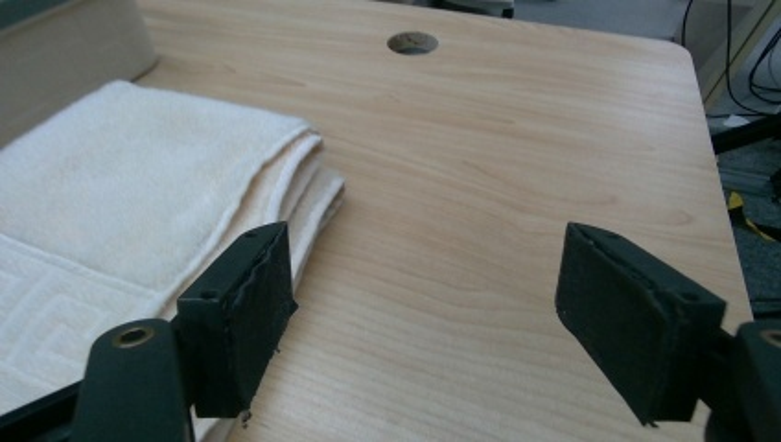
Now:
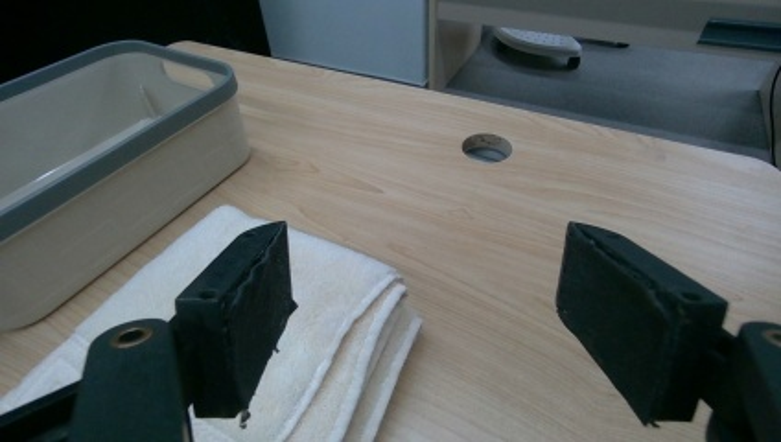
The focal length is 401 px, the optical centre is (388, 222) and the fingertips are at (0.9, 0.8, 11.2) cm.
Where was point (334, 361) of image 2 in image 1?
[240, 205]
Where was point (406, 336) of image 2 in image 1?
[326, 190]
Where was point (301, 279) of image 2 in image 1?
[205, 137]
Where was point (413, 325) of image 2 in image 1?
[334, 182]
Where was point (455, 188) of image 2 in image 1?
[381, 78]
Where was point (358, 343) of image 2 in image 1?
[269, 186]
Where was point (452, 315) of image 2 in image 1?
[377, 182]
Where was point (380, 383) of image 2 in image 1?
[298, 232]
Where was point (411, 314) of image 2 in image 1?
[331, 171]
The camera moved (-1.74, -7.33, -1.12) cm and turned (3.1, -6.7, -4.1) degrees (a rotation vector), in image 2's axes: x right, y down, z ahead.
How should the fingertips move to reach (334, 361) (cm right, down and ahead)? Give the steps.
Match in image 1: (240, 205)
Lens distortion: small
With the camera's turn undone = (240, 205) rotated by (-3.1, 6.7, 4.1) degrees = (292, 218)
Shift in y = 218 − 361 = -143 px
Pixels from centre = 218 − 222 = -4 px
Depth = (focal length × move down − pixels from centre × move ahead) / shift = (401 × (-7.33) − (-4) × (-1.12)) / (-143) = (-2939.33 − 4.48) / (-143) = -2943.81 / (-143) = 20.6 cm
Right of the camera = (x − centre x) × depth / focal length = (334 − 388) × 20.6 / 401 = -2.8 cm
Down from the camera = (y − centre y) × depth / focal length = (361 − 222) × 20.6 / 401 = 7.1 cm
Offset = (right, down, depth) − fingertips = (-2.8, 7.1, 20.6) − (0.9, 0.8, 11.2) = (-3.7, 6.3, 9.4) cm
Would closing now pinch that exact spot? no
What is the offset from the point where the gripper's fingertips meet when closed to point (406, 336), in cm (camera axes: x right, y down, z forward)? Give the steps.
Match in image 1: (326, 190)
Lens distortion: small
With the camera's turn undone = (326, 190) rotated by (-3.1, 6.7, 4.1) degrees = (375, 209)
Shift in y = 209 − 336 = -127 px
Pixels from centre = 209 − 222 = -13 px
Depth = (focal length × move down − pixels from centre × move ahead) / shift = (401 × (-7.33) − (-13) × (-1.12)) / (-127) = (-2939.33 − 14.56) / (-127) = -2953.89 / (-127) = 23.3 cm
Right of the camera = (x − centre x) × depth / focal length = (406 − 388) × 23.3 / 401 = 1.0 cm
Down from the camera = (y − centre y) × depth / focal length = (336 − 222) × 23.3 / 401 = 6.6 cm
Offset = (right, down, depth) − fingertips = (1.0, 6.6, 23.3) − (0.9, 0.8, 11.2) = (0.1, 5.8, 12.1) cm
Would closing now pinch that exact spot? no
